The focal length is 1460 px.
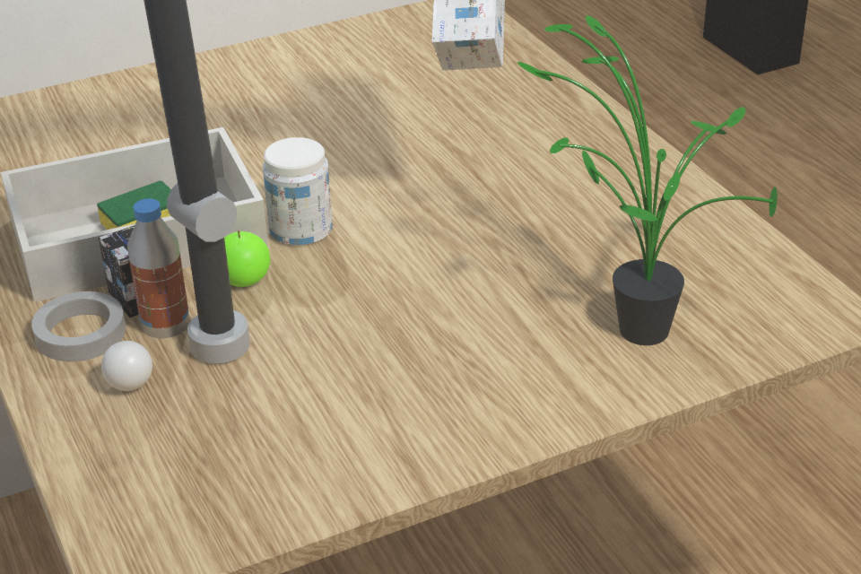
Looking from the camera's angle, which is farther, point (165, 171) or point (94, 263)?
point (165, 171)

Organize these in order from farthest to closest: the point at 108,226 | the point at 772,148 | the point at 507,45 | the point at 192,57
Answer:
the point at 772,148, the point at 507,45, the point at 108,226, the point at 192,57

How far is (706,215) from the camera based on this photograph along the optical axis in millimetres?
1926

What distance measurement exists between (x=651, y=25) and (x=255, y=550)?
9.756 feet

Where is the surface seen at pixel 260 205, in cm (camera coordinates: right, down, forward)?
(-21.5, -10.3, 184.5)

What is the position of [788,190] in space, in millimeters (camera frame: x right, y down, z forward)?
(839, -226, 3418)

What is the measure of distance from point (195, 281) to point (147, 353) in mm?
99

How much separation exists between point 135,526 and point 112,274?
0.395m

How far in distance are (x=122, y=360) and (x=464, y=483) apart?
0.410m

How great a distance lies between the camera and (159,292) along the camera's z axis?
5.572ft

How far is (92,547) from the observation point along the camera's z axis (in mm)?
1462

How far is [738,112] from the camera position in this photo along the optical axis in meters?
1.661

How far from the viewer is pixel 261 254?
178.9cm

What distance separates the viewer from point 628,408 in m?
1.616

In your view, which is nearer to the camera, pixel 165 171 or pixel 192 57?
pixel 192 57

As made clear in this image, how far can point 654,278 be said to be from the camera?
168.7 centimetres

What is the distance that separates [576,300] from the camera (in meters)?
1.781

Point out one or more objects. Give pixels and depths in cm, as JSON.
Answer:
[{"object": "jar", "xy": [297, 191], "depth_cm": 183.4}, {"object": "bottle", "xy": [157, 273], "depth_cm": 168.2}]
